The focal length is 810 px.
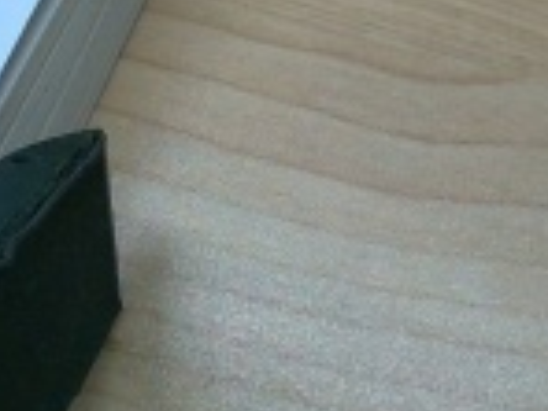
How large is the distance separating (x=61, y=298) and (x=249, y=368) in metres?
0.032

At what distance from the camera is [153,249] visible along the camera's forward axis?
0.109 metres

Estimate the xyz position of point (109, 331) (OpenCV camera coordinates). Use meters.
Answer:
(-0.020, 0.015, 0.102)

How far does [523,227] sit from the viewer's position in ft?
0.346

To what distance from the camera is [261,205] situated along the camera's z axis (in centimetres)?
11.0

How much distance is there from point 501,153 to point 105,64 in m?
0.058

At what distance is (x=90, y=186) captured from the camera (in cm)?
8.1

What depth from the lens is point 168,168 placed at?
0.373 ft

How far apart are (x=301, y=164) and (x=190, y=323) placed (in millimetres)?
26

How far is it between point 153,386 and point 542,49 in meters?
0.072

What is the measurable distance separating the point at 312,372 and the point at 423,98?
42mm

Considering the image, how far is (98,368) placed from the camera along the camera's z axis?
10.3 centimetres

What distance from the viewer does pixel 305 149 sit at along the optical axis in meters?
0.113

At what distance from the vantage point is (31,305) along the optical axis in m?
0.072

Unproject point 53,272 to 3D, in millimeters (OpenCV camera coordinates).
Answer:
(-19, 6, 75)

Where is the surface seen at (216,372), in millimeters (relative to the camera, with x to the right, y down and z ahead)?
(-7, 20, 102)

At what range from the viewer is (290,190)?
0.363ft
